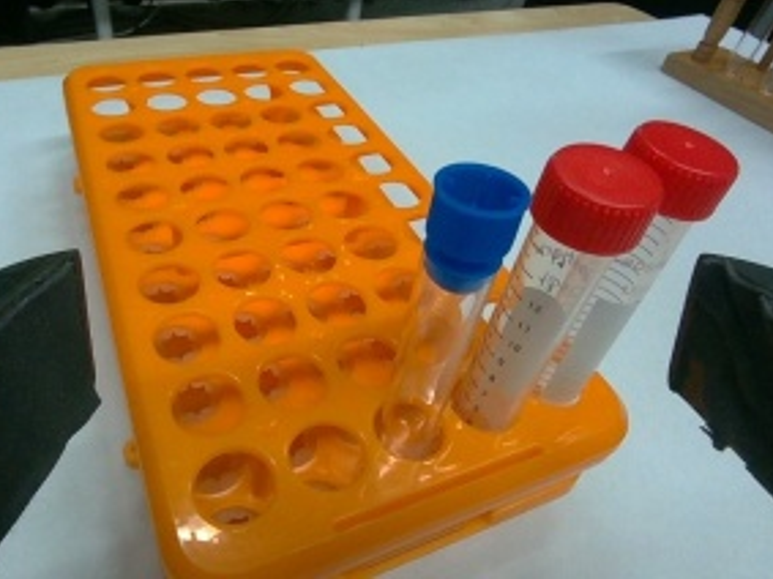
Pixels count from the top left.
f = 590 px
The length of the blue cap at (479, 203) is what?
Answer: 2.2 cm.
how wide is the red cap at (599, 189), more than 0.9 cm?
1. No
2. Yes
Answer: 2.
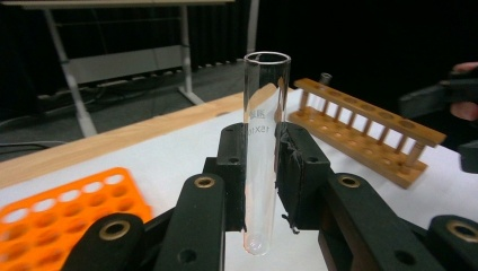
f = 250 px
The length of the wooden rack is what?
1. 21.2 cm
2. 29.9 cm
3. 42.2 cm
4. 15.0 cm
Answer: 1.
